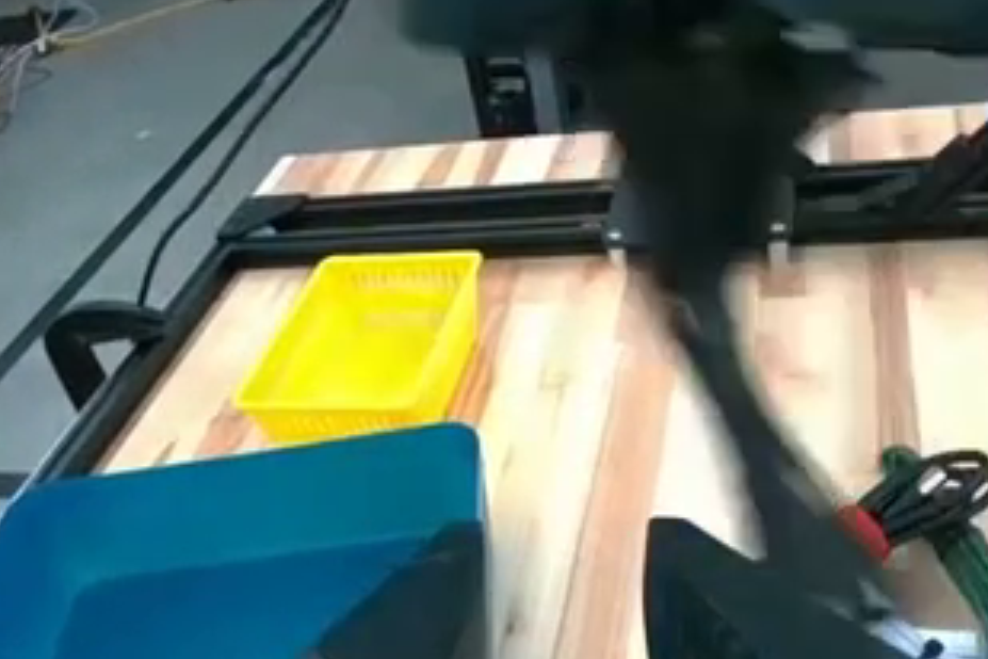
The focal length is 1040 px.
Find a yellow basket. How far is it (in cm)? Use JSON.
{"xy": [362, 363], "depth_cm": 69.3}
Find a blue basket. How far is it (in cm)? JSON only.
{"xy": [164, 580], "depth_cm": 57.1}
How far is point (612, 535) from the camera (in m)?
0.533
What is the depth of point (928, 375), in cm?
57.7
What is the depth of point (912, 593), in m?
0.465
